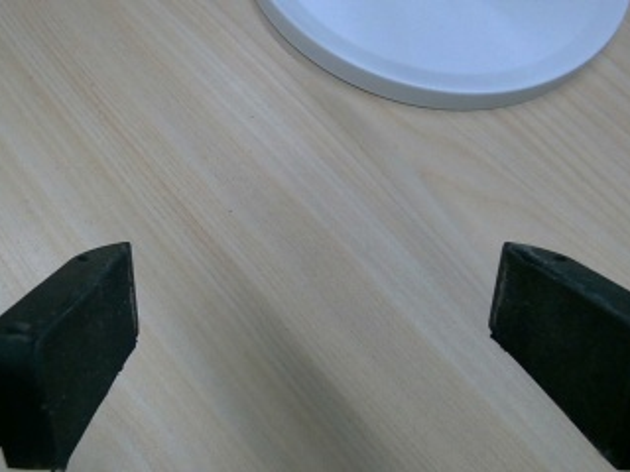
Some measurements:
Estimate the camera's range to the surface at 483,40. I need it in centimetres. Approximately 21.5 cm.
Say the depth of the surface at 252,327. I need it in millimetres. The surface at 252,327 sits about 168 mm away.
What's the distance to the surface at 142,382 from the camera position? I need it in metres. The depth is 0.156 m.
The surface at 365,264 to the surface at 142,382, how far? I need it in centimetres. Around 9.9 cm.
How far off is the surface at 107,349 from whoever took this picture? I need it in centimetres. It's 7.9 cm away.
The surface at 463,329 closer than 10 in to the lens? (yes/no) yes
